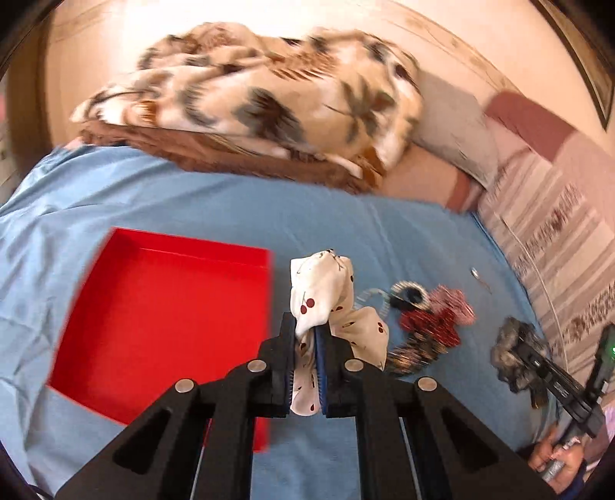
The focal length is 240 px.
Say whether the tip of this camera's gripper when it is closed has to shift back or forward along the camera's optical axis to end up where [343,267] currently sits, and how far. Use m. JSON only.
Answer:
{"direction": "back", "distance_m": 0.019}

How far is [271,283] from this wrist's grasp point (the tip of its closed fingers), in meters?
0.184

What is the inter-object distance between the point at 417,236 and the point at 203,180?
454 mm

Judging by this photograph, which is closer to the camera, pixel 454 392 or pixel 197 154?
pixel 454 392

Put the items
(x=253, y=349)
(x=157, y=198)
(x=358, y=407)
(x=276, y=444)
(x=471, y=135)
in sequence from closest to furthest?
(x=358, y=407) → (x=276, y=444) → (x=253, y=349) → (x=157, y=198) → (x=471, y=135)

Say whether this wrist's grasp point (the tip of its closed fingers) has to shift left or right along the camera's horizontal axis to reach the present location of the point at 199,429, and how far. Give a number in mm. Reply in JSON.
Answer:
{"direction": "left", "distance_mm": 33}

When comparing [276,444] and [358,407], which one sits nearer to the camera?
[358,407]

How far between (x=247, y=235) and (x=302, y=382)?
0.919 feet

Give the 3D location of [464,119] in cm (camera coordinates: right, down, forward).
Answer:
(45.0, -39.2, 46.6)

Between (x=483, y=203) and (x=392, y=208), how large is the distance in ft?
1.201

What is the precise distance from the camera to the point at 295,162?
1.516 ft

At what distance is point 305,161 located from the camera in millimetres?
465

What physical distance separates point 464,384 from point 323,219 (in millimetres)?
372

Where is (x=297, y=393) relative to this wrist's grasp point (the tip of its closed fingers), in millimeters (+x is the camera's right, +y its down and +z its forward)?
(-4, 32, -27)

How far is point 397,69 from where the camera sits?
369 millimetres

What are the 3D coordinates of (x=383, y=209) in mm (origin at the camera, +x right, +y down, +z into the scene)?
(176, -111, 508)

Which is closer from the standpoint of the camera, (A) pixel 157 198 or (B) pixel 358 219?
(A) pixel 157 198

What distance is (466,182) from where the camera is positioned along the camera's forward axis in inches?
22.77

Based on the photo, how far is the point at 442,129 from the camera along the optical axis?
44.0 centimetres

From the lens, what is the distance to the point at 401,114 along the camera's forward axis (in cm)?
38.8

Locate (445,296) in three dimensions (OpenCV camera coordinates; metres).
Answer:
(0.223, 0.061, 0.326)

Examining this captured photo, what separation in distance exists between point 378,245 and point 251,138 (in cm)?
31.5

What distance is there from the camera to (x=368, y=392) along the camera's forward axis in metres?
0.062

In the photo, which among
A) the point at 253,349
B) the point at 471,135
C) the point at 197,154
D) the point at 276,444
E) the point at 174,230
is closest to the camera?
the point at 276,444

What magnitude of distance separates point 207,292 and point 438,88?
0.760 meters

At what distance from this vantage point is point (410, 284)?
0.362 m

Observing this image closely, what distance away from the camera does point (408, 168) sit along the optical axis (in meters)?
0.533
